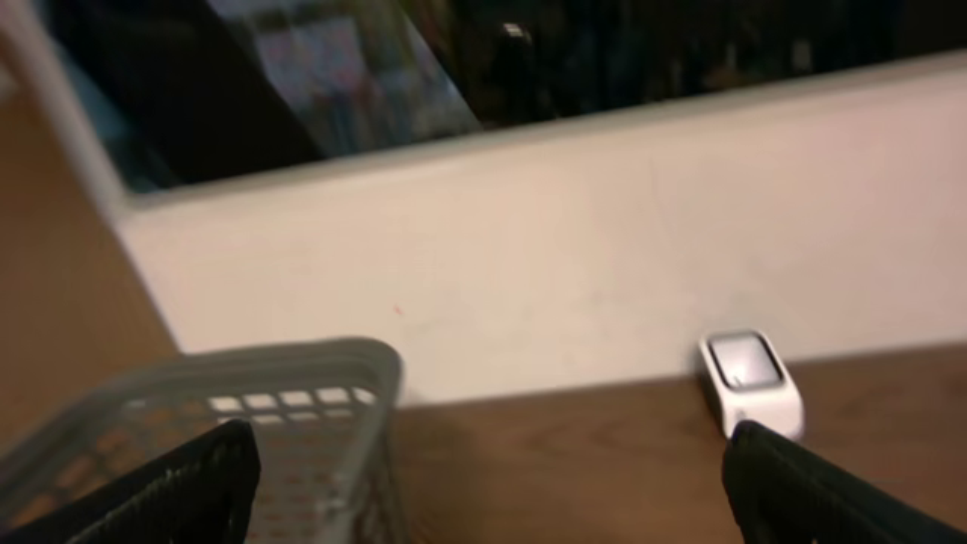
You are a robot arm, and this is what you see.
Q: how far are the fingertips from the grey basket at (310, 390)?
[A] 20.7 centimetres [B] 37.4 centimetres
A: B
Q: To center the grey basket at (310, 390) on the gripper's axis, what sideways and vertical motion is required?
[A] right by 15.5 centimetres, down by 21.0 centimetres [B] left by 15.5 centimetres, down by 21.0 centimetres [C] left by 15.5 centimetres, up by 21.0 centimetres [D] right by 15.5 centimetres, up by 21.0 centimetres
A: B
